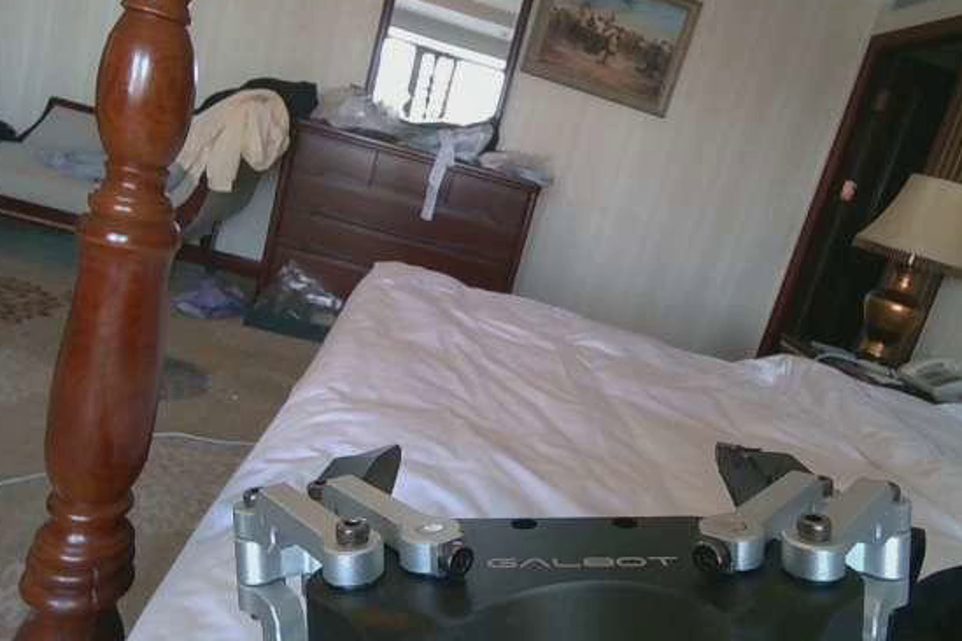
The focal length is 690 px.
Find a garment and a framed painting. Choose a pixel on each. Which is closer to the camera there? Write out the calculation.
Garment: at (246, 128), depth ≈ 278.9 cm
Framed painting: at (612, 35), depth ≈ 359.7 cm
Comparison: 278.9 < 359.7
Closer: garment
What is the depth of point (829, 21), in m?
3.707
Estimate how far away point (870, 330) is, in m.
2.720
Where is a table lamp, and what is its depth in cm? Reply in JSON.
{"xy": [927, 228], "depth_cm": 249.9}
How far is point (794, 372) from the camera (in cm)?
187.9
